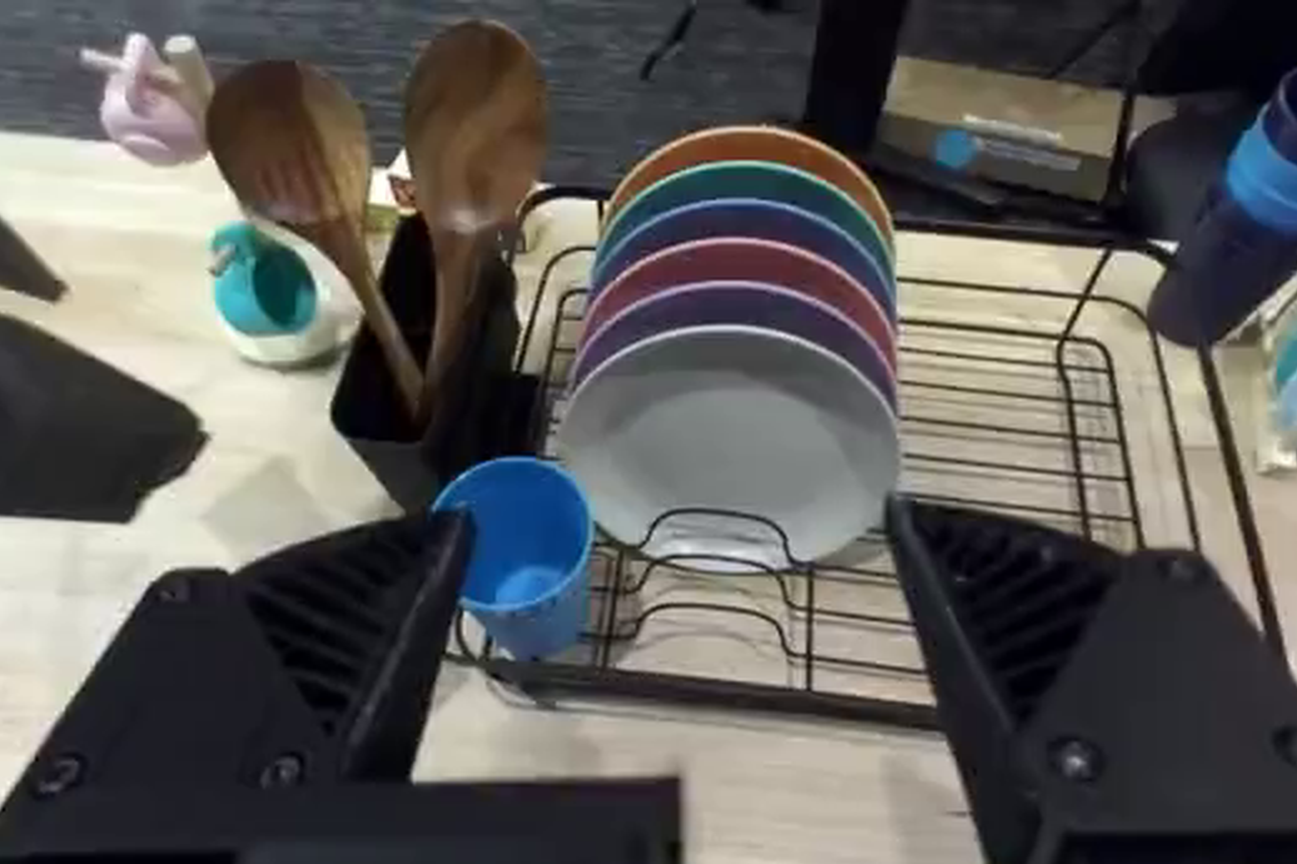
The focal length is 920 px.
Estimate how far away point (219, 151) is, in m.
0.422
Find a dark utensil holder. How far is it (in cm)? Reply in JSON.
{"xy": [414, 459], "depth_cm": 43.6}
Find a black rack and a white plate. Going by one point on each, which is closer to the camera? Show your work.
Black rack: at (1010, 386), depth ≈ 61.2 cm
White plate: at (724, 421), depth ≈ 47.4 cm
Comparison: 47.4 < 61.2
Closer: white plate
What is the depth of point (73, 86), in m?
1.921
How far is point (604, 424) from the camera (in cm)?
47.5
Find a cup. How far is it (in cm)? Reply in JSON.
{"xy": [497, 497], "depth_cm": 44.7}
